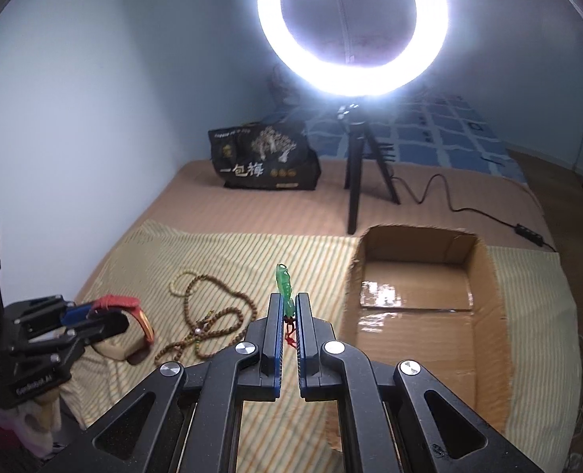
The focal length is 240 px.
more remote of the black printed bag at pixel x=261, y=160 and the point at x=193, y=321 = The black printed bag at pixel x=261, y=160
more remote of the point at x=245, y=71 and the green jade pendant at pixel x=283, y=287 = The point at x=245, y=71
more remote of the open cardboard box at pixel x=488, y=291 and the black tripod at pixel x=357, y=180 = The black tripod
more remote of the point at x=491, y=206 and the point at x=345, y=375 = The point at x=491, y=206
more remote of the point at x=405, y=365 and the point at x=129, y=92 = The point at x=129, y=92
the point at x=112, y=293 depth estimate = 390mm
